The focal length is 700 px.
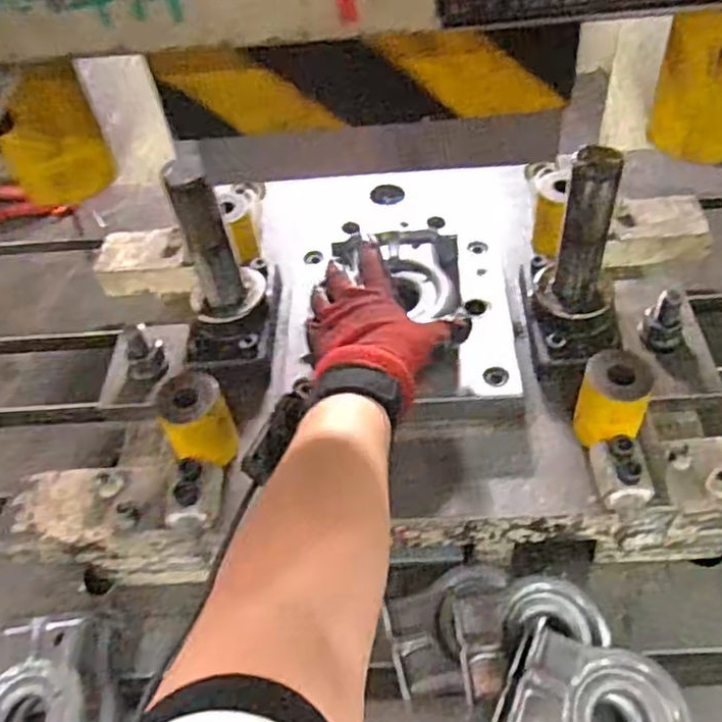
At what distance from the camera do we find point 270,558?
0.994 feet

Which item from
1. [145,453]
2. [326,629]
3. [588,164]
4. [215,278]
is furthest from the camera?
[145,453]

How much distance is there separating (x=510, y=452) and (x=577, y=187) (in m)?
0.214

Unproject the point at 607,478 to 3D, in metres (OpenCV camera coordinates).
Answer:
(0.182, 0.087, 0.506)

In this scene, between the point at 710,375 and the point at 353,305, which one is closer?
the point at 353,305

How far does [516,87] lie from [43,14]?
0.215 meters

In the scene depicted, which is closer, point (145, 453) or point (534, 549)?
point (534, 549)

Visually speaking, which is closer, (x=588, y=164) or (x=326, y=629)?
(x=326, y=629)

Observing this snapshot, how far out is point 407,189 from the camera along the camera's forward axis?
95.0 centimetres

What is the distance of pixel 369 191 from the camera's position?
0.950 meters

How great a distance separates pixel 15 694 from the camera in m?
0.554

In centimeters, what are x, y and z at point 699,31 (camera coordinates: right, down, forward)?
(15.1, -14.7, 30.3)

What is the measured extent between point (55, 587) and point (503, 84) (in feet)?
1.804

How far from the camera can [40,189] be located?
37.1 centimetres

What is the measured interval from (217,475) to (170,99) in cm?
28.7

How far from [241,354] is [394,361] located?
0.193 metres

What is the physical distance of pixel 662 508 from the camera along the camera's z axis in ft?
1.699

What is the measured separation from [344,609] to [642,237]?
0.569 meters

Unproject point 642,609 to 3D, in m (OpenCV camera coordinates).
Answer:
(0.236, 0.207, 0.571)

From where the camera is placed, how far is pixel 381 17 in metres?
0.238

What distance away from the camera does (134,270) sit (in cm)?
78.4

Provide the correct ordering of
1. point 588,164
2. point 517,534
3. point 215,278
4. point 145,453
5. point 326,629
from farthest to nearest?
point 145,453
point 215,278
point 517,534
point 588,164
point 326,629

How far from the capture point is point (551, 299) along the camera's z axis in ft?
1.970
